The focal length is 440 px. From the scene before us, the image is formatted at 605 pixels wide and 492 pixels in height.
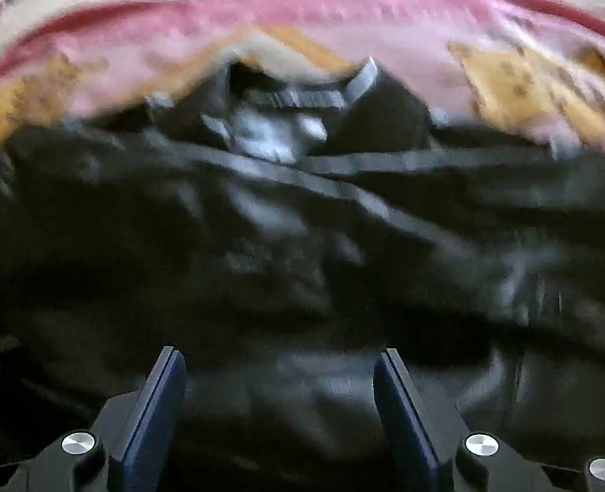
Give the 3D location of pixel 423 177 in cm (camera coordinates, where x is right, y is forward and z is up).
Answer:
(6.4, 22.3, 3.6)

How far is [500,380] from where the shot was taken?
0.449 ft

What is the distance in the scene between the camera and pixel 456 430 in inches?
3.22

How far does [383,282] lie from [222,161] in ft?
0.376

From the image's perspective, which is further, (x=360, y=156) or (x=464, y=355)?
(x=360, y=156)

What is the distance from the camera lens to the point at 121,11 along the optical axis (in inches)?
23.09

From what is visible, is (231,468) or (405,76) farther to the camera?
(405,76)

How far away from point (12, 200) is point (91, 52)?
1.208 feet

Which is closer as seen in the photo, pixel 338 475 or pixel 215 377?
pixel 338 475

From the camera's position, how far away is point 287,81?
36.7 cm

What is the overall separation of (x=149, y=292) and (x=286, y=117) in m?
0.186

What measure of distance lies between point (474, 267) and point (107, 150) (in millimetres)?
215

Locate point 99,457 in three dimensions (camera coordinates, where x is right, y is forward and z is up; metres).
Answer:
(-0.038, 0.070, -0.040)

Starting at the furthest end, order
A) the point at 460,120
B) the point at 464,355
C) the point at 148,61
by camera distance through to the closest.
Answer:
the point at 148,61
the point at 460,120
the point at 464,355

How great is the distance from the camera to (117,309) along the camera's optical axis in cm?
18.9

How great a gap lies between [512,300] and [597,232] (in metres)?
0.086

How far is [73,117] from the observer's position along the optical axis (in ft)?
1.242

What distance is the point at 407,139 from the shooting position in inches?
10.41

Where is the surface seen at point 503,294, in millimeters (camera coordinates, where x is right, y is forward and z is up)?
(75, 151, -18)

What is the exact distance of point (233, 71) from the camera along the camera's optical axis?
0.333 metres

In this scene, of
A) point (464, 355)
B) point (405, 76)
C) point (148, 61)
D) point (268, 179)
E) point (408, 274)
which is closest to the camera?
point (464, 355)

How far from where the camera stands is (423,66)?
37.3 centimetres

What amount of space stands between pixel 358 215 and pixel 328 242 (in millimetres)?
19
